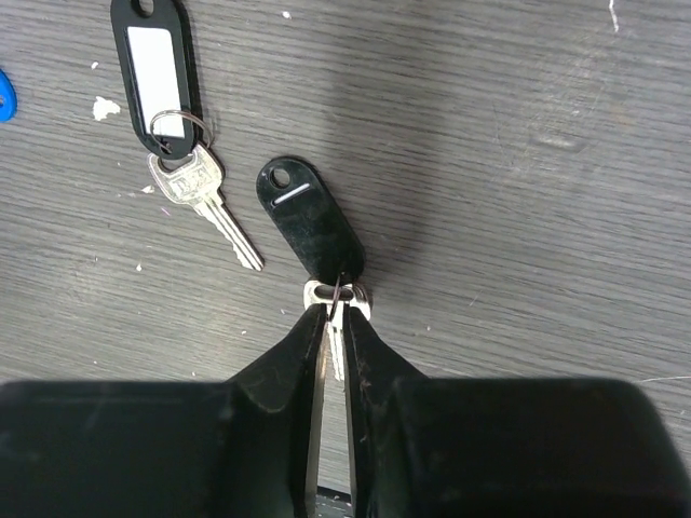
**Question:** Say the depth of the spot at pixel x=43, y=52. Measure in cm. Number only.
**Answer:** 12.7

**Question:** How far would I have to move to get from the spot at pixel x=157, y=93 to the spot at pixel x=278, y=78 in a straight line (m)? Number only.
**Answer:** 0.037

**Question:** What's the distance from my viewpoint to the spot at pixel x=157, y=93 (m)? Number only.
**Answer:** 0.123

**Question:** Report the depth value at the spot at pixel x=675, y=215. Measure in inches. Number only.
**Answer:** 4.6

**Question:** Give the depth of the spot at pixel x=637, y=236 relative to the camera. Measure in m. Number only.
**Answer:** 0.122

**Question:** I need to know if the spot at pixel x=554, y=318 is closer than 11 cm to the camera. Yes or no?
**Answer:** No

